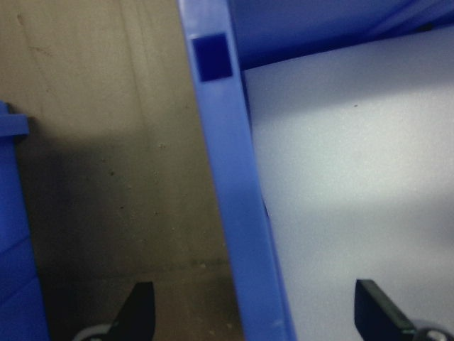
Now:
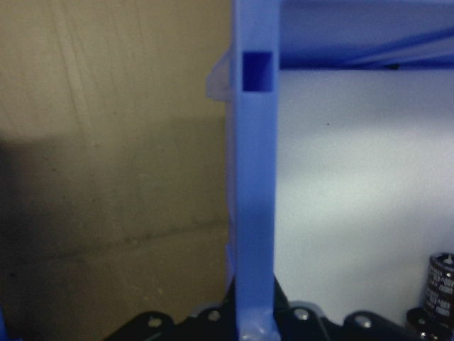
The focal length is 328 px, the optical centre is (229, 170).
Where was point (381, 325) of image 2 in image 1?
on the gripper
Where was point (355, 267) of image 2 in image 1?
out of view
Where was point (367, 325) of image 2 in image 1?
on the gripper
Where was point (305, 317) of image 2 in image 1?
on the gripper
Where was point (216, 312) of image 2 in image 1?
on the gripper
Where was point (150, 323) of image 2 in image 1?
on the gripper
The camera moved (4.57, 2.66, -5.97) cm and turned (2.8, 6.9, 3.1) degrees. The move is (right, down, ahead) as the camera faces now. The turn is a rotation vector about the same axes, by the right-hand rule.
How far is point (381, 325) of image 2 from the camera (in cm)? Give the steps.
Match in image 1: it moves with the camera, so can't triangulate
Estimated depth: about 10.2 cm
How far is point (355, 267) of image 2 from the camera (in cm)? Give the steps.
Match in image 1: out of view, so can't triangulate
Estimated depth: about 22.7 cm
